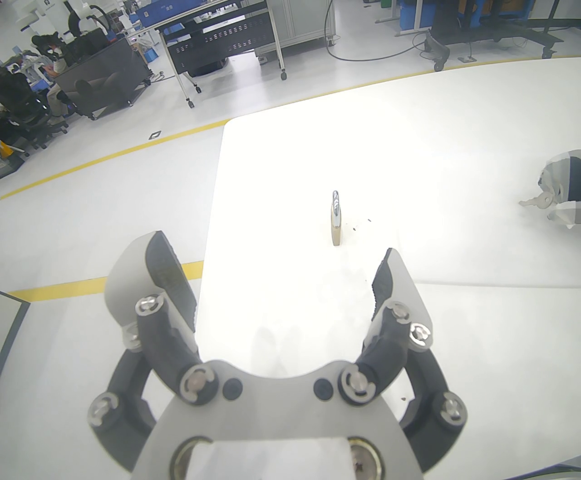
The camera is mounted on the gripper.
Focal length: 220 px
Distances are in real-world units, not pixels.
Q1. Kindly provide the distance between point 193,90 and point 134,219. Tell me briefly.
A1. Around 2.06 meters, point to point.

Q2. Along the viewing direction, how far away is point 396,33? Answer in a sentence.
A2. It's 2.36 meters away.

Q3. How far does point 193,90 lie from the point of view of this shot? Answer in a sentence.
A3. Point 193,90 sits about 2.64 meters away.

